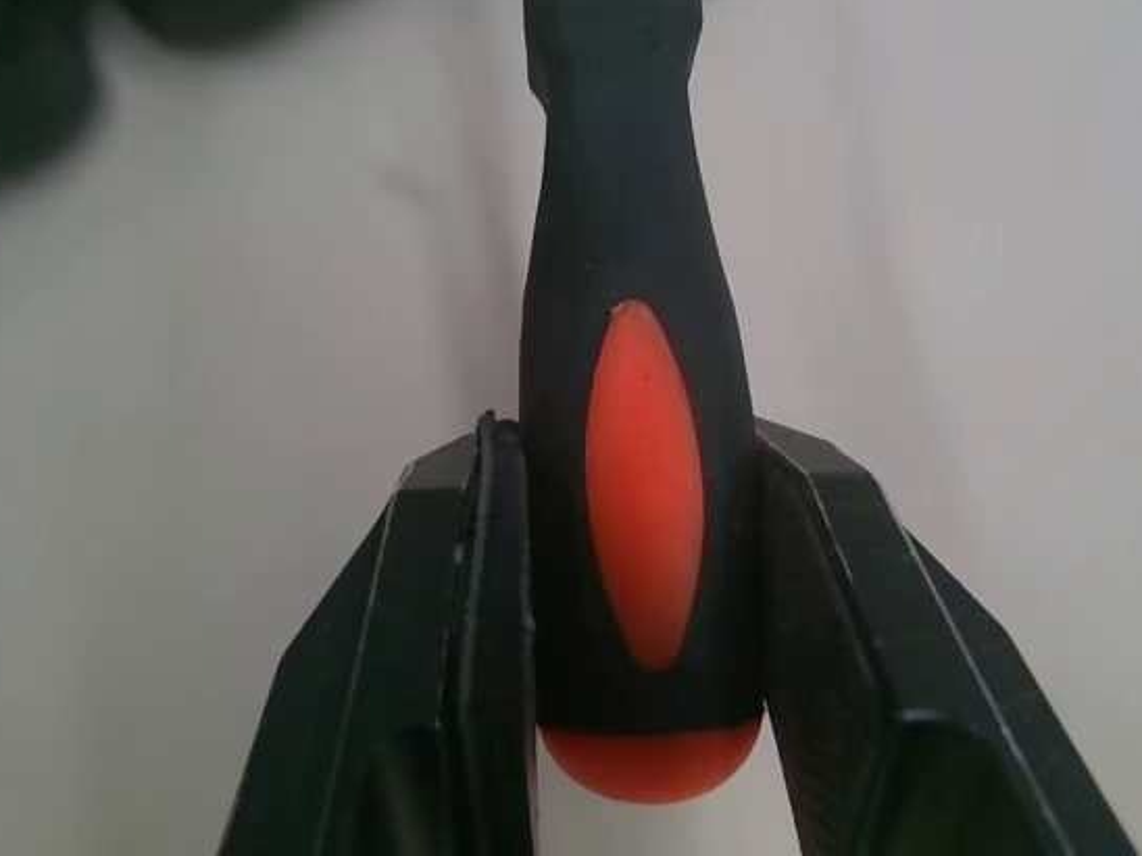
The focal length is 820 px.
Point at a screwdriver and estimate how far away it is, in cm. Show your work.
Location: (636, 413)
Endpoints: (522, 335), (736, 323)
Span in the image = sqrt((736 - 522)**2 + (335 - 323)**2) = 214 px
Real span ~ 2.2 cm
Distance = focal length * real span / span in the image = 820 * 2.2 / 214 = 8.4 cm
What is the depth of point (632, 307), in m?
0.081
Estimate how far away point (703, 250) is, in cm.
8.7
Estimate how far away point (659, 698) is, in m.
0.074
